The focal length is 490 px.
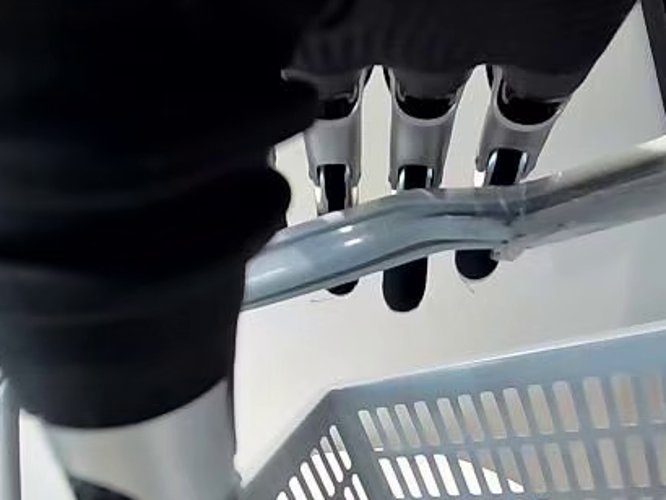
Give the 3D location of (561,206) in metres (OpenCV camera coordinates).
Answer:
(0.053, -0.010, 0.115)

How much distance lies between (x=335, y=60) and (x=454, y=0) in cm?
2.0

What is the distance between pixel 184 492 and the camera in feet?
0.256

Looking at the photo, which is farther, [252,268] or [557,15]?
[252,268]

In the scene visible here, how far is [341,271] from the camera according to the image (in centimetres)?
12.5

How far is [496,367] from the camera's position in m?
0.304

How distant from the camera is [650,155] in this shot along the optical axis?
0.365 ft

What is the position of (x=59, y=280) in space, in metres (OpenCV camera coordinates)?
(-0.031, 0.003, 0.055)

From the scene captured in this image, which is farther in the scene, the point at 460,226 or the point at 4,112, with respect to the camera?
the point at 460,226

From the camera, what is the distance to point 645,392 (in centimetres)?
26.6

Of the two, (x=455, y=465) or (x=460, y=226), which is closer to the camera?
(x=460, y=226)

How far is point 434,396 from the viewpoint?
0.321 meters

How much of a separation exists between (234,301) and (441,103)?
0.096m

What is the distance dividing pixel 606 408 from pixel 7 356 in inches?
11.91

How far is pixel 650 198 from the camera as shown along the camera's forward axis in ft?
0.361

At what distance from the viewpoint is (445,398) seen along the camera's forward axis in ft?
1.045

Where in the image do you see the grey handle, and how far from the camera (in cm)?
(588,193), 11.3 cm

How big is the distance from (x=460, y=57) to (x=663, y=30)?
65.0cm
